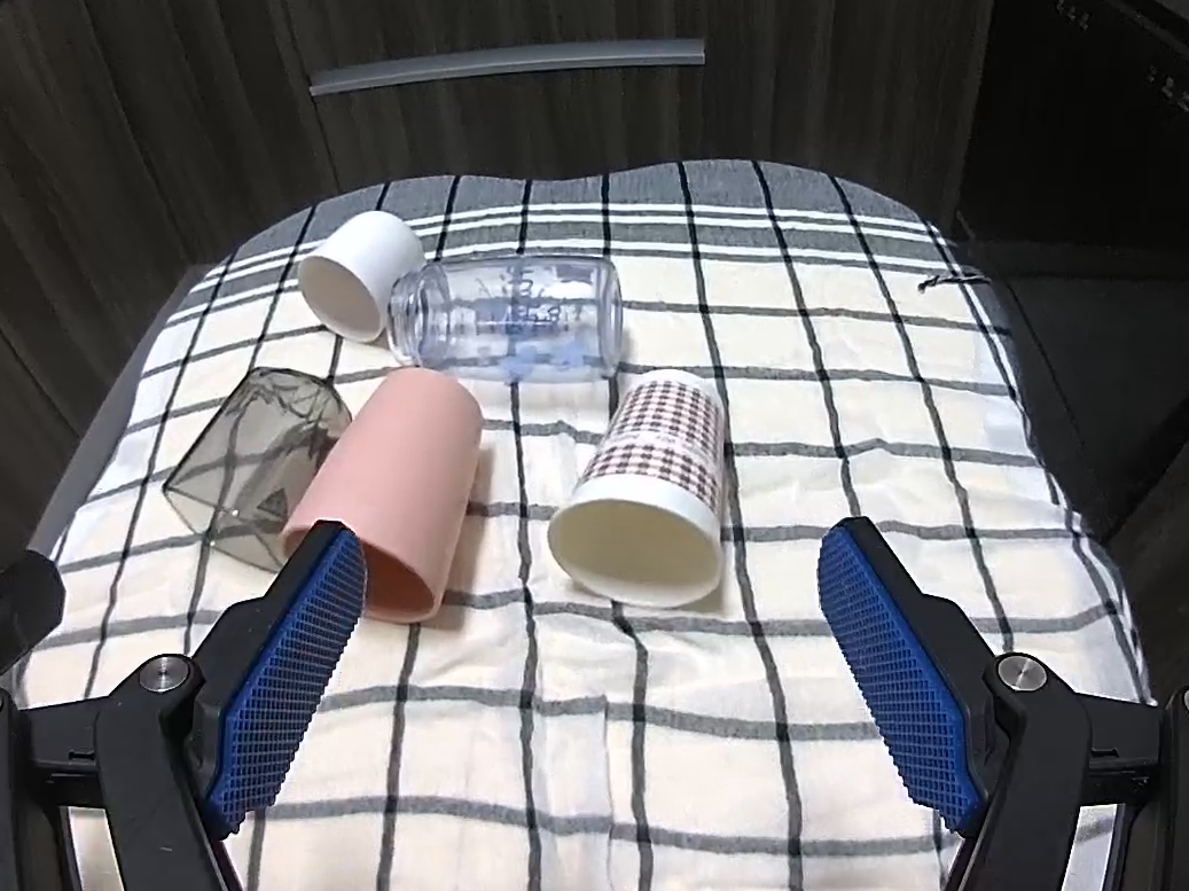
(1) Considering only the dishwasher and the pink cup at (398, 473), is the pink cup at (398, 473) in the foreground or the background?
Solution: The foreground.
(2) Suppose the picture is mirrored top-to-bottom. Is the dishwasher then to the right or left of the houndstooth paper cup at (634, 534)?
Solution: Right.
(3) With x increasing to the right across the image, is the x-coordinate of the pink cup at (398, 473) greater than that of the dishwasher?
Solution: No.
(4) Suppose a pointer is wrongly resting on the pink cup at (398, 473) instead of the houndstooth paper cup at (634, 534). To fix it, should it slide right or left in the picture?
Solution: Right.
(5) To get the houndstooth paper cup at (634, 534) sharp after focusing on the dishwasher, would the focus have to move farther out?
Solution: No.
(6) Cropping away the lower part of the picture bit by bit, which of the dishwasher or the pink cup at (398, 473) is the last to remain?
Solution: The dishwasher.
